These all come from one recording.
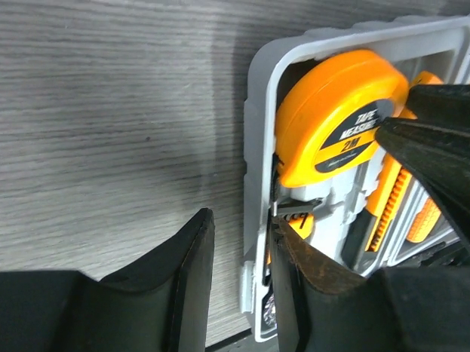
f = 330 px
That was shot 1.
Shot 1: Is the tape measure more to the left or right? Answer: Right.
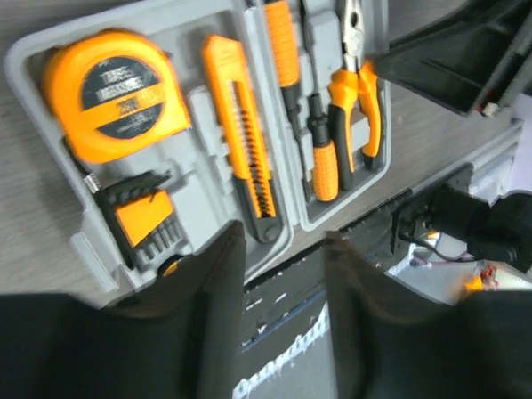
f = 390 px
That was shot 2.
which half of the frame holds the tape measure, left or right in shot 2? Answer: Left.
